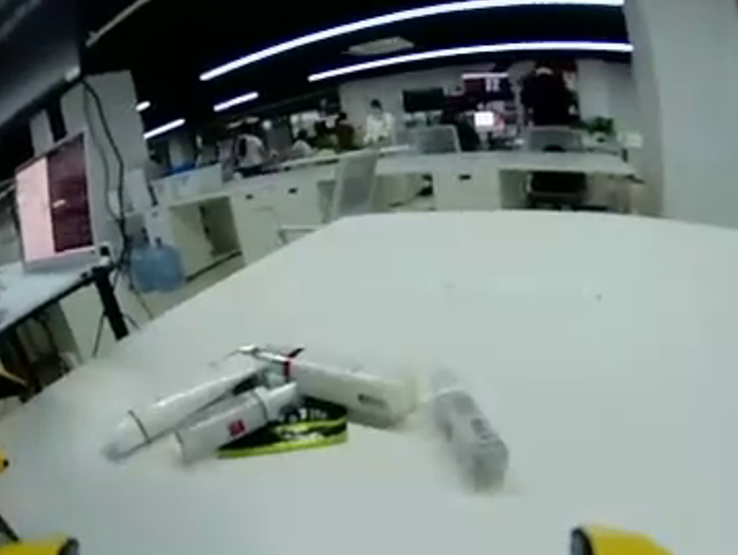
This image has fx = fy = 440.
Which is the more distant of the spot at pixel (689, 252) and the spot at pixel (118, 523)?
the spot at pixel (689, 252)
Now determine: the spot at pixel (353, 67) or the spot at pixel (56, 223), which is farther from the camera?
the spot at pixel (353, 67)
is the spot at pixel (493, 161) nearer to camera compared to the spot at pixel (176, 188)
yes
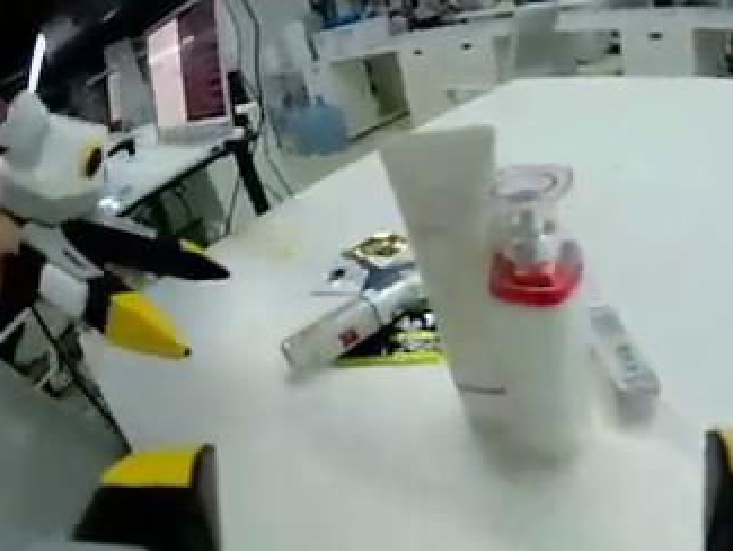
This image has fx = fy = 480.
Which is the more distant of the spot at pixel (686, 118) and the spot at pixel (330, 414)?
the spot at pixel (686, 118)
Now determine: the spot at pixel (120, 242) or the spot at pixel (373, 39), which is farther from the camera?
the spot at pixel (373, 39)
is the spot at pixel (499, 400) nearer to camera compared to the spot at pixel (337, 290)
yes
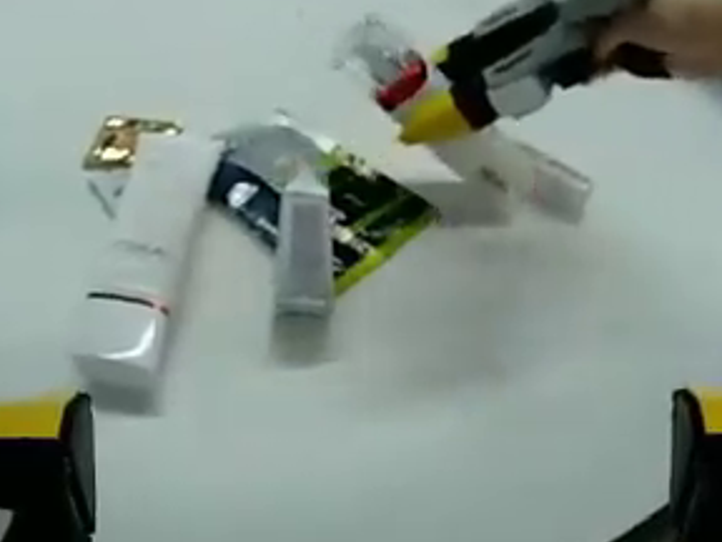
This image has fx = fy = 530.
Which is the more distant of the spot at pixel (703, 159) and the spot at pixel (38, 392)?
the spot at pixel (703, 159)
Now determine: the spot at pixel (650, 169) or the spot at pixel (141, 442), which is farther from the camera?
the spot at pixel (650, 169)
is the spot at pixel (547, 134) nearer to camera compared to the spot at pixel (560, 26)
no
